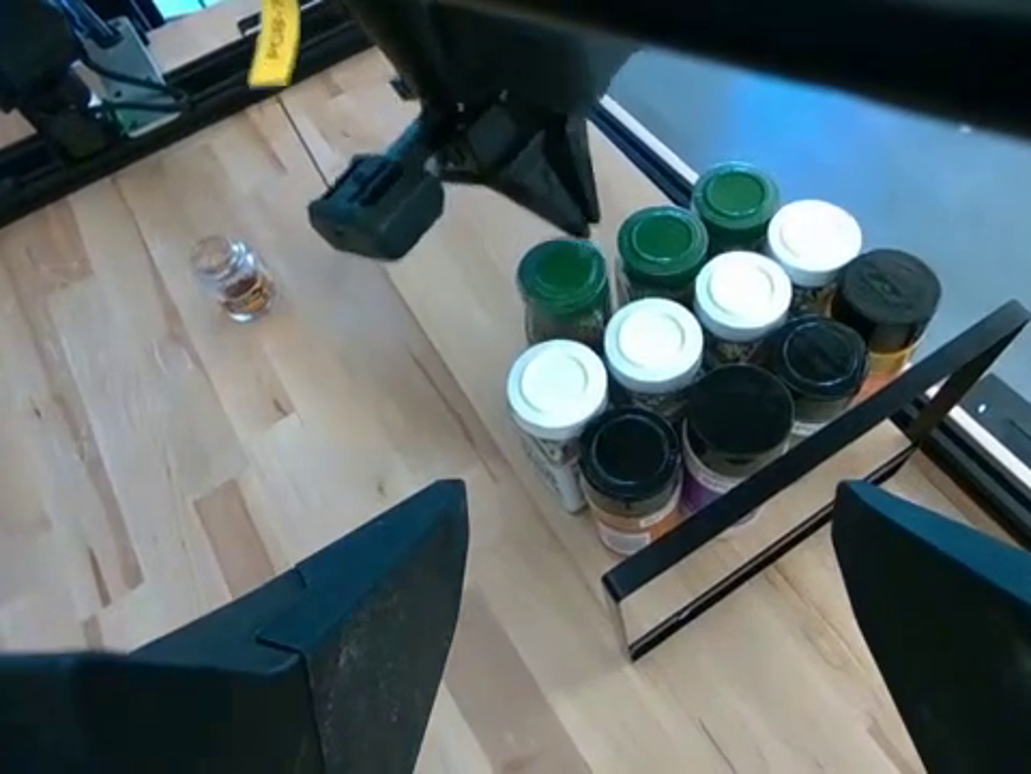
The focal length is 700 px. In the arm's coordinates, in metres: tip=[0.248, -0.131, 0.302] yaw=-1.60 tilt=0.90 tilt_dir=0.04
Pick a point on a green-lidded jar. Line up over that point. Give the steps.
Green-lidded jar: at (563, 271)
Going straight down, the gripper lands at: (655, 716)
Error right in the image: about -0.036 m
Error up in the image: about 0.181 m
Image right, in the arm's axes = (cos(yaw), sin(yaw)) = (cos(-1.60), sin(-1.60)) = (-0.029, -1.000)
Image up, in the arm's axes = (-sin(yaw), cos(yaw)) = (1.000, -0.029)
Move = error right * image right + error up * image up = -0.036 * (-0.029, -1.000) + 0.181 * (1.000, -0.029) = (0.182, 0.031) m
Target = tip + move = (0.248, -0.131) + (0.182, 0.031) = (0.430, -0.100) m
Distance to move = sqrt(0.182^2 + 0.031^2) = 0.185 m
Already lined up (within 0.02 m)? 0.185 >= 0.02, so no
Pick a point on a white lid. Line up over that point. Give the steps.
White lid: at (654, 336)
Going straight down, the gripper lands at: (655, 716)
Error right in the image: about 0.006 m
Error up in the image: about 0.143 m
Image right, in the arm's axes = (cos(yaw), sin(yaw)) = (cos(-1.60), sin(-1.60)) = (-0.029, -1.000)
Image up, in the arm's axes = (-sin(yaw), cos(yaw)) = (1.000, -0.029)
Move = error right * image right + error up * image up = 0.006 * (-0.029, -1.000) + 0.143 * (1.000, -0.029) = (0.143, -0.010) m
Target = tip + move = (0.248, -0.131) + (0.143, -0.010) = (0.391, -0.141) m
Distance to move = sqrt(0.143^2 + (-0.010)^2) = 0.143 m
Already lined up (within 0.02 m)? 0.143 >= 0.02, so no
